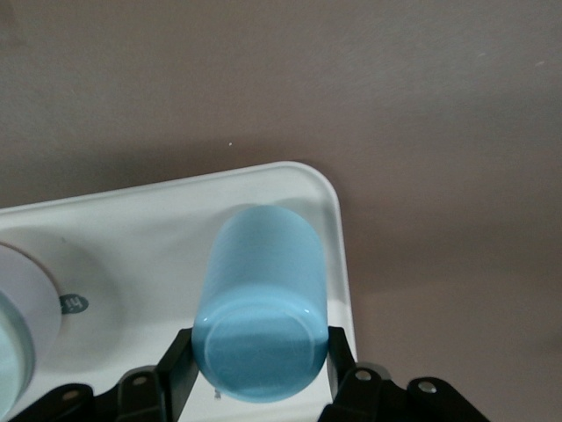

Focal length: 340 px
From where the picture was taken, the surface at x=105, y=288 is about 243 millimeters away.
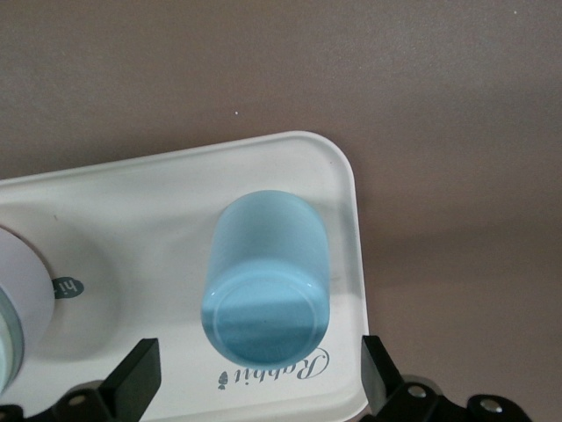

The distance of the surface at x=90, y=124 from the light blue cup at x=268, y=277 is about 147 millimeters.
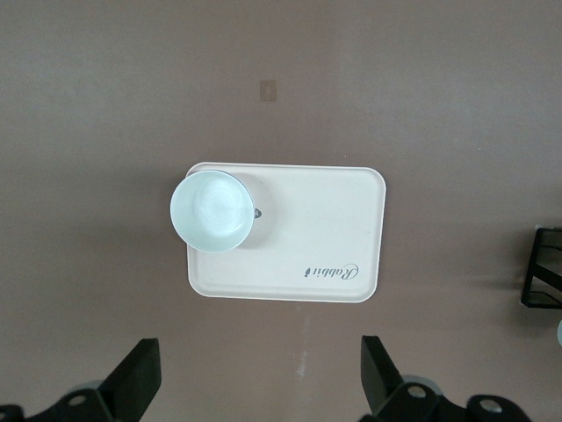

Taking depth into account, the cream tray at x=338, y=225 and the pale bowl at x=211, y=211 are 199 millimeters apart.
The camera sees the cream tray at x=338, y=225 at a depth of 536 millimeters.
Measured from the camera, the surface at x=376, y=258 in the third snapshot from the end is 245 millimeters away.
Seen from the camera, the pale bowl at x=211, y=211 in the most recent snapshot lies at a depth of 522 millimeters.
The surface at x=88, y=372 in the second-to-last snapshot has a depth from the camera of 250 millimeters.
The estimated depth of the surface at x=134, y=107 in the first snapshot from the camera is 210 millimeters.
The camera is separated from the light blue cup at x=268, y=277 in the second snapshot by 137 millimeters.
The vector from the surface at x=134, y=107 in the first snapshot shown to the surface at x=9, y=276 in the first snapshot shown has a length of 126 millimeters.
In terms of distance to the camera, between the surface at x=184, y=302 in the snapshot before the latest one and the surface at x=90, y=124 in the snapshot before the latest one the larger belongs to the surface at x=184, y=302 in the snapshot before the latest one.
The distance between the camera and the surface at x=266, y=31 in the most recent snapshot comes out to 478 millimeters.
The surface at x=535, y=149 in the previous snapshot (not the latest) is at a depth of 211 millimeters.
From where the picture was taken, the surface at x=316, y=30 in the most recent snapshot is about 476 millimeters away.
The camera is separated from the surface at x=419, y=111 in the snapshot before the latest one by 202 millimeters.
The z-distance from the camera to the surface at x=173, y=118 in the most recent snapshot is 509 millimeters.
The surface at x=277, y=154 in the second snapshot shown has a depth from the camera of 206 millimeters.
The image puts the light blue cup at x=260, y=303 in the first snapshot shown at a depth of 129 millimeters.
